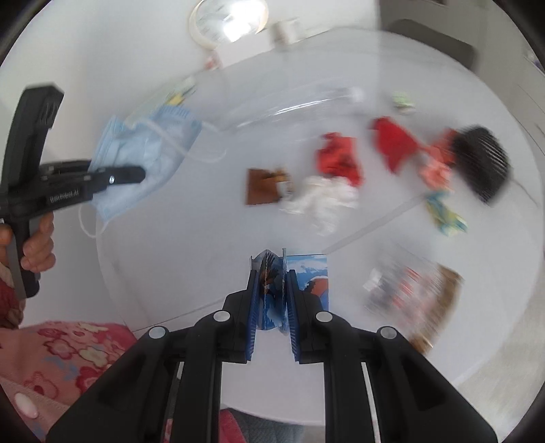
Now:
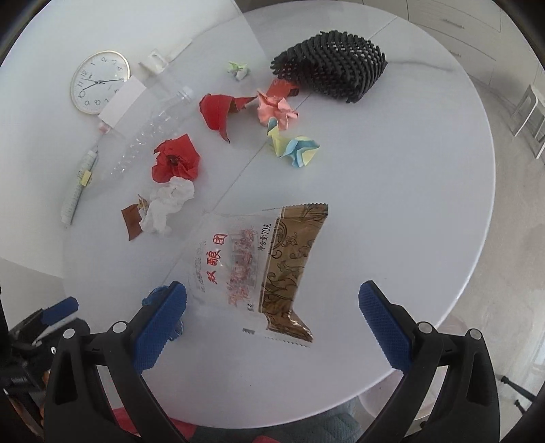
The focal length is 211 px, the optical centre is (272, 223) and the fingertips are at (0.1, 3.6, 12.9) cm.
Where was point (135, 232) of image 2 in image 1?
[258, 199]
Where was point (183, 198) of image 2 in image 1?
[346, 203]
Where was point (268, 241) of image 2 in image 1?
[440, 291]
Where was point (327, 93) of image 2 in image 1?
[468, 178]
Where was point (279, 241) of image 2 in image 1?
[443, 294]
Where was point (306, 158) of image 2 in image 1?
[451, 231]
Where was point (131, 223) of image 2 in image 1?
[256, 188]
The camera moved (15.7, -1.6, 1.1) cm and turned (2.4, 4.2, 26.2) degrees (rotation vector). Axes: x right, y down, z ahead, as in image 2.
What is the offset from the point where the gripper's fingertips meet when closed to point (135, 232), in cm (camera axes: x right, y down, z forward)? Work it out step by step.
Same point in image 1: (258, 199)
Lens distortion: too large to triangulate
Depth ≈ 26.4 cm
Right of the camera ≈ -20.3 cm
Down from the camera ≈ 1.3 cm
Offset = (right, down, depth) − fingertips = (-20.3, 1.3, 26.4) − (0.1, 3.6, 12.9) = (-20.4, -2.3, 13.5) cm
Is that point where the fingertips would close? no
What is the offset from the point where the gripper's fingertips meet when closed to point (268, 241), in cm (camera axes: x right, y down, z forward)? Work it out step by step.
Same point in image 1: (440, 291)
Lens distortion: too large to triangulate
Depth ≈ 13.6 cm
Right of the camera = (x − centre x) × depth / focal length = (268 − 272) × 13.6 / 211 = -0.3 cm
Down from the camera = (y − centre y) × depth / focal length = (241 − 223) × 13.6 / 211 = 1.2 cm
Offset = (right, down, depth) − fingertips = (-0.3, 1.2, 13.6) − (0.1, 3.6, 12.9) = (-0.4, -2.4, 0.7) cm
Is that point where the fingertips would close? no
